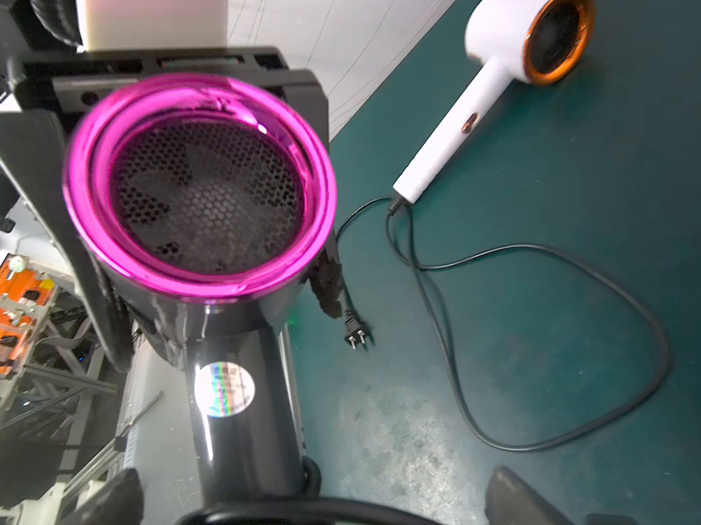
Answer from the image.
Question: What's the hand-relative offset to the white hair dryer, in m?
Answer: 0.210 meters to the right, 0.149 meters up and 0.347 meters forward

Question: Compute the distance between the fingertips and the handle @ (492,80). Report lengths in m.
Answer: 0.446 meters

